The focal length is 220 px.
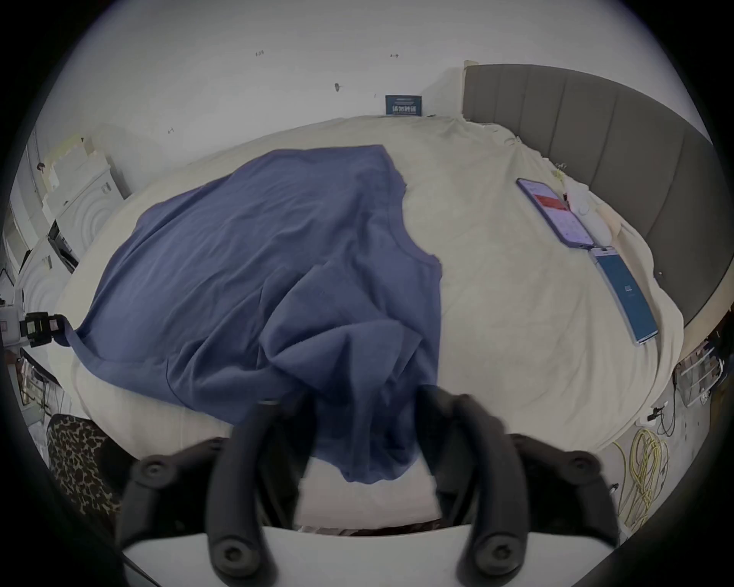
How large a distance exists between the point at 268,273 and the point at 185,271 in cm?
13.7

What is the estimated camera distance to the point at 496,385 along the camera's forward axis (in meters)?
0.13

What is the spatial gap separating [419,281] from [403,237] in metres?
0.06

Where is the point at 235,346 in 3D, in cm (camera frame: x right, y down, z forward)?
(-11.2, 4.4, 16.0)

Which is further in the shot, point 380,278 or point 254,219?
point 254,219

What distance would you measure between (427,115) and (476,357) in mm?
1165

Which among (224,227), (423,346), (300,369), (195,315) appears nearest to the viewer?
(300,369)

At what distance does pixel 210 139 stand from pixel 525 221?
1.40 m

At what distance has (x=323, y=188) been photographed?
27.5 centimetres

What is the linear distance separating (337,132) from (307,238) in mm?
537

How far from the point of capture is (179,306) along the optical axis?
176 mm

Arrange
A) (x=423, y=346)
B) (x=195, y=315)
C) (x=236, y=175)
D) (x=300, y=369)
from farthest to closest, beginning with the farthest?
(x=236, y=175) → (x=195, y=315) → (x=423, y=346) → (x=300, y=369)

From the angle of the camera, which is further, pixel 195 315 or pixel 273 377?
pixel 195 315

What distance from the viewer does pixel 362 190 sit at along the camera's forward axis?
26.2 cm

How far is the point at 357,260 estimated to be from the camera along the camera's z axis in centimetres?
19.6

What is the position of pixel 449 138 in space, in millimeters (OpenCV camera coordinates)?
(204, -391, 431)

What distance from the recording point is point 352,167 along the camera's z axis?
30.2 centimetres

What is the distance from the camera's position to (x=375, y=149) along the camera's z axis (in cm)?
33.6

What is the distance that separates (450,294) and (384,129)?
59.4 cm

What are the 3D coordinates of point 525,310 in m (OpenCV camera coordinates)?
(0.141, 0.014, 0.160)

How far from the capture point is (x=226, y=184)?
0.34 m

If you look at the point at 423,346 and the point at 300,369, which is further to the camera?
the point at 423,346

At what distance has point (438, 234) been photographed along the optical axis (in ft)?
0.72
